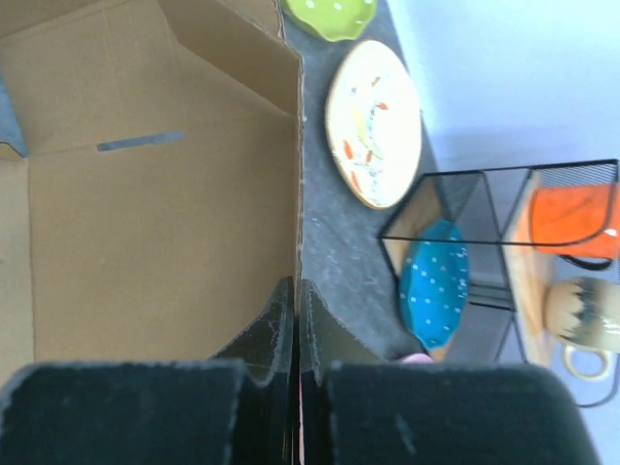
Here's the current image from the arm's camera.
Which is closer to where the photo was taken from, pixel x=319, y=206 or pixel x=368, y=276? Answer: The closer one is pixel x=319, y=206.
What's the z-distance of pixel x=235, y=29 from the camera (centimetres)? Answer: About 16.1 centimeters from the camera.
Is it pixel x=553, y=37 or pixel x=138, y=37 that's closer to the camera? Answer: pixel x=138, y=37
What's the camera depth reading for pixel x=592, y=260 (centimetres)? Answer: Its depth is about 52.1 centimeters.
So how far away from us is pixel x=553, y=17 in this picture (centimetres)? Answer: Its depth is about 47.8 centimeters.
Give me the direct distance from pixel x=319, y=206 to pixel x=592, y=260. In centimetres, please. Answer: Around 36.7 centimeters, point to point.
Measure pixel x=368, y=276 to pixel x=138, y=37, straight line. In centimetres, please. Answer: That's roughly 41.2 centimeters.
